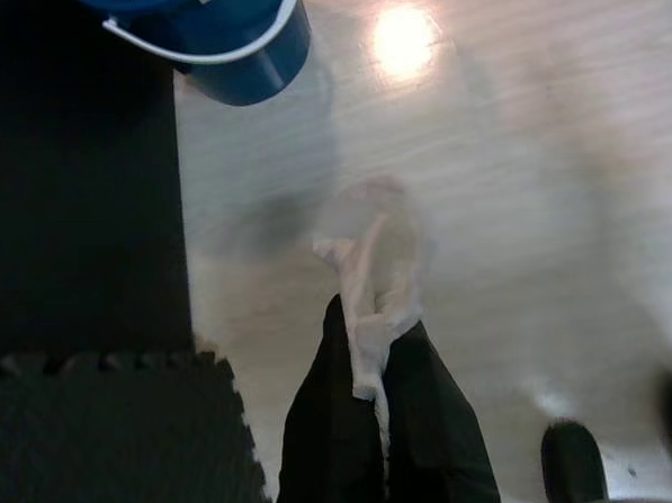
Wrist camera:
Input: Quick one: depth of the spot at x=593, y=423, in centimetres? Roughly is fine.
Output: 55 centimetres
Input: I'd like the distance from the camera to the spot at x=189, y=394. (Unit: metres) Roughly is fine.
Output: 0.57 metres
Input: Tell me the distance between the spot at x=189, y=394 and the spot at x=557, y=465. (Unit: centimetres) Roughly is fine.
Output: 45 centimetres
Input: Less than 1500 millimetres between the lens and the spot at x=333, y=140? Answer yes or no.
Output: Yes
